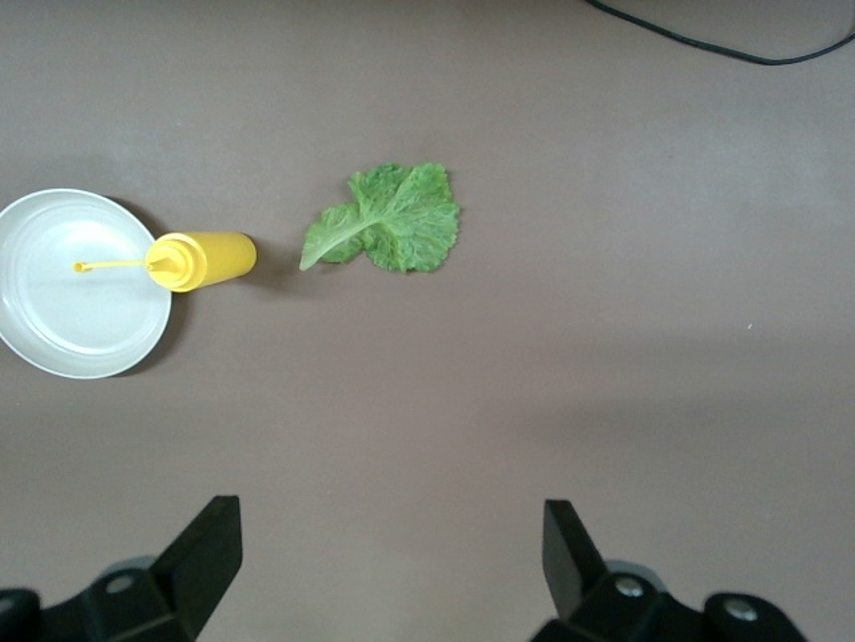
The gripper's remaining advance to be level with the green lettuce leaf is thirty-eight centimetres.
